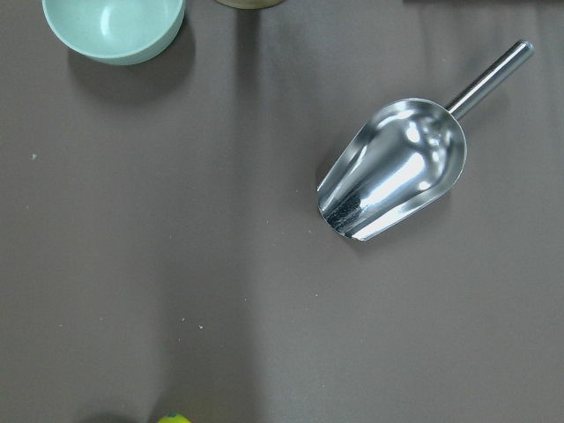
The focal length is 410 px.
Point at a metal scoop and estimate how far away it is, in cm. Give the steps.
Location: (404, 159)
Edges: (406, 99), (458, 177)
Span in pixels = √((458 − 406)² + (177 − 99)²) = 94 px
Actual span ≈ 8.7 cm
Depth = focal length × actual span / span in pixels = 410 × 8.7 / 94 = 37.9 cm
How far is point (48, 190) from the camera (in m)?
0.418
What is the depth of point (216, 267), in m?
0.406
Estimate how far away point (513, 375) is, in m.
0.388
